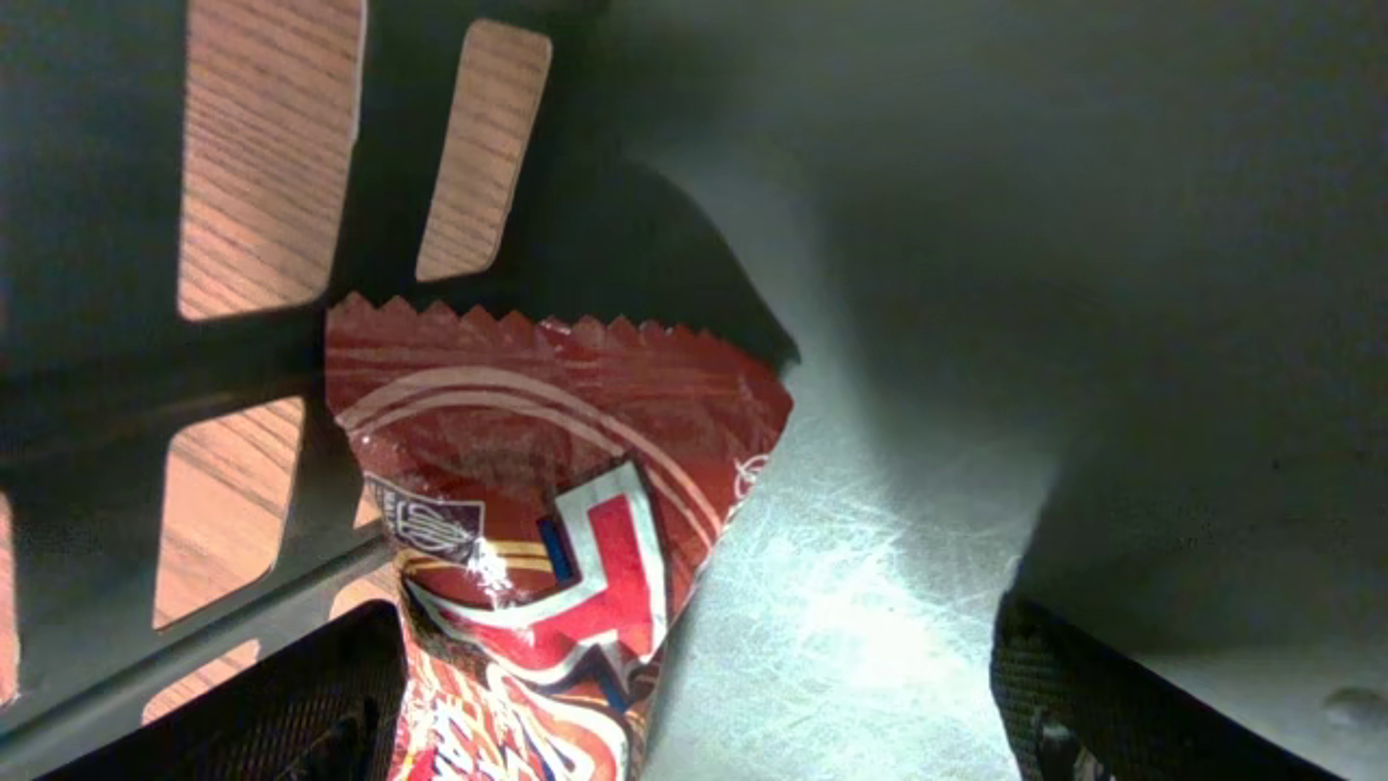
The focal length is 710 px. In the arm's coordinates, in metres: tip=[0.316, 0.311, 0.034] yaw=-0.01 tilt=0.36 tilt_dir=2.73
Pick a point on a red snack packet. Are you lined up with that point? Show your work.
Red snack packet: at (560, 443)
Where the gripper would land: (724, 582)
Error right in the image ≈ -0.010 m
Error up in the image ≈ 0.033 m
Image right, in the arm's axes = (cos(yaw), sin(yaw)) = (cos(-0.01), sin(-0.01)) = (1.000, -0.010)
Image up, in the arm's axes = (-sin(yaw), cos(yaw)) = (0.010, 1.000)
Move = error right × image right + error up × image up = -0.010 × (1.000, -0.010) + 0.033 × (0.010, 1.000) = (-0.010, 0.033) m
New position = tip + move = (0.316, 0.311) + (-0.010, 0.033) = (0.306, 0.344) m
Length of the move = √((-0.010)² + 0.033²) = 0.034 m
Lined up (within 0.02 m)? 0.034 ≥ 0.02, so no
